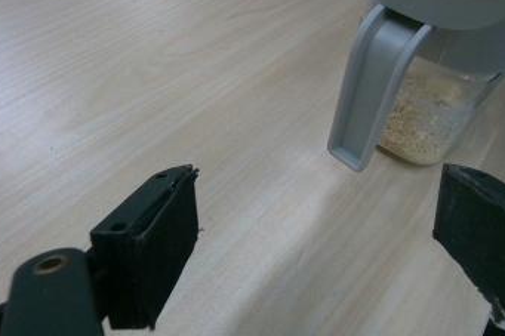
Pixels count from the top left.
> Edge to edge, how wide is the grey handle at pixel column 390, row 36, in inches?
About 0.9 inches
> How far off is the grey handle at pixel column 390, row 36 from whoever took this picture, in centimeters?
About 11.8 centimeters
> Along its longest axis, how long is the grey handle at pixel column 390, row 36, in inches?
About 2.7 inches
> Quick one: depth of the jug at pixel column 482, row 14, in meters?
About 0.101 meters
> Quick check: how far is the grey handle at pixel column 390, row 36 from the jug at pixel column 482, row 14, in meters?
About 0.029 meters
